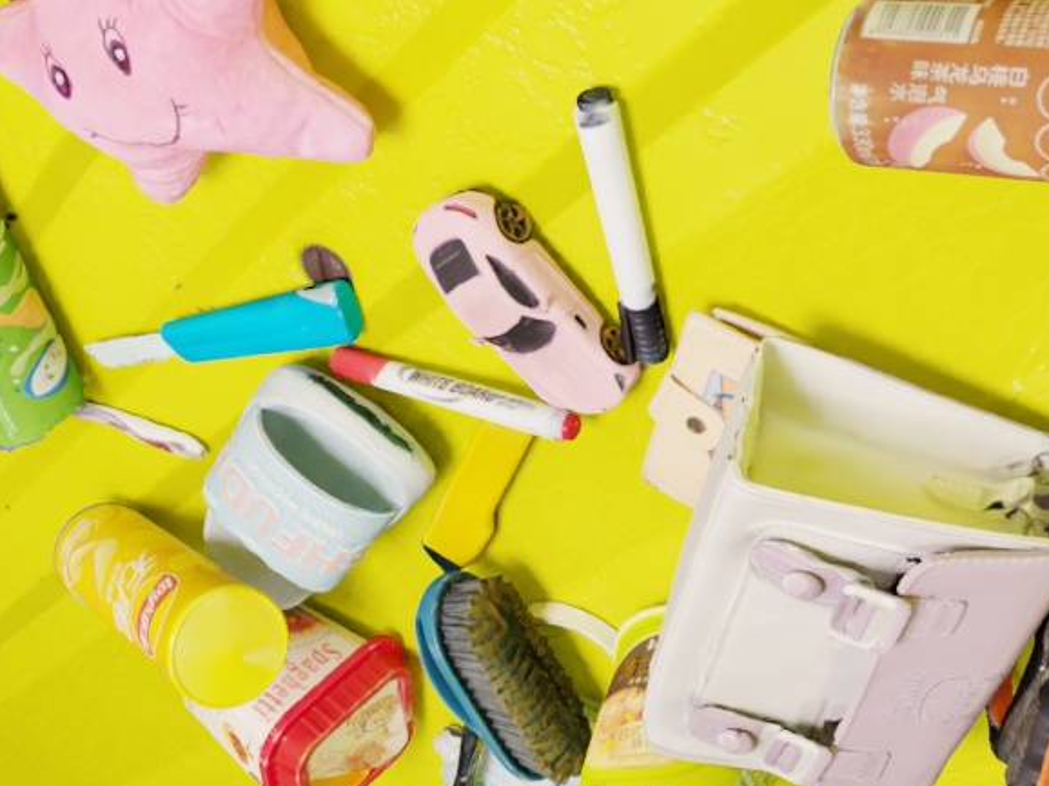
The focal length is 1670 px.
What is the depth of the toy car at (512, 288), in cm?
73.5
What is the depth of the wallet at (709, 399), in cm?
72.3
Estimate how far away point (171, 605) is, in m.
0.957
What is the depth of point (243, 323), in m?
0.880
